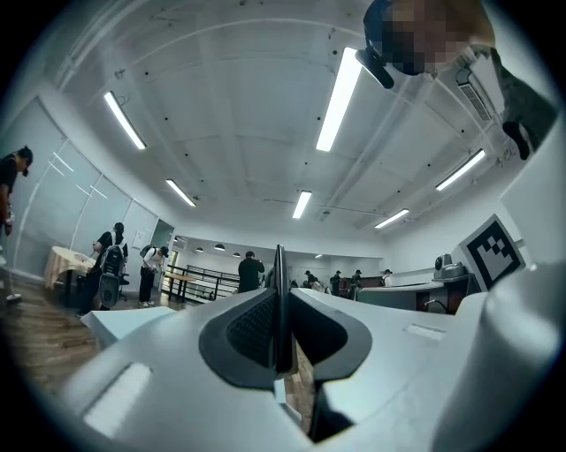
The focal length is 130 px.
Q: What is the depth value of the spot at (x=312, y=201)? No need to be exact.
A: 4.20 m from the camera.
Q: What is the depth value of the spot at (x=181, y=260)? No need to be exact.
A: 5.60 m from the camera.
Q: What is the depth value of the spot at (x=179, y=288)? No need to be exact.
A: 3.27 m from the camera.
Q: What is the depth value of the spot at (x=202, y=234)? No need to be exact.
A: 4.35 m from the camera.
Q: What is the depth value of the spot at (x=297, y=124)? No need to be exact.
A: 2.02 m from the camera.
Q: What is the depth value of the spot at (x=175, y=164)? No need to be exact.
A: 2.89 m from the camera.
